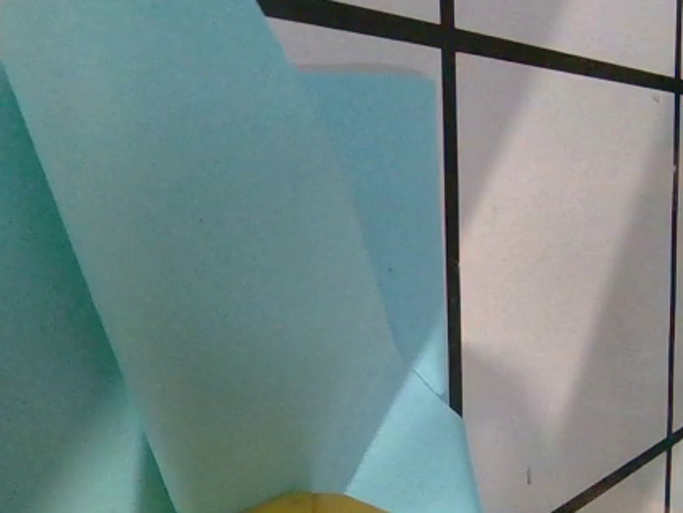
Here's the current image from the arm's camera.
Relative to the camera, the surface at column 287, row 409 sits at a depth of 84 millimeters.
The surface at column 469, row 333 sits 121 millimeters from the camera.
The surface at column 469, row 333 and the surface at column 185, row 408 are 63 millimeters apart.
